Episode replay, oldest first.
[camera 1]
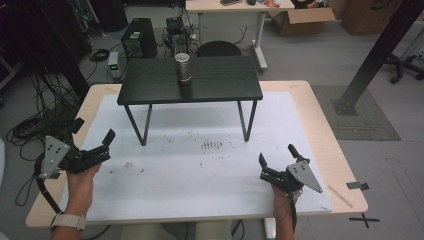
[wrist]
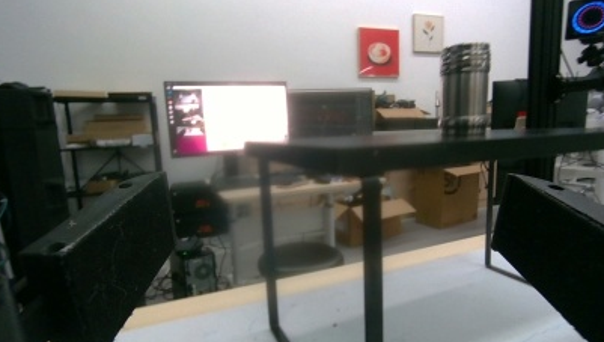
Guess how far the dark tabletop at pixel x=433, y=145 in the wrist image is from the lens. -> Around 0.2 meters.
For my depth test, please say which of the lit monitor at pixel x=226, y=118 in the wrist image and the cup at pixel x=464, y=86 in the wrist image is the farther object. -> The lit monitor.
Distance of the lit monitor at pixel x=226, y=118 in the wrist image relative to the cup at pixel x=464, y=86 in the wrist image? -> Around 1.5 meters.
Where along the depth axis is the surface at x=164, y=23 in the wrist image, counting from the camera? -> Around 2.7 meters.
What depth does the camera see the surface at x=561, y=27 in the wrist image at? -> Around 1.3 meters.
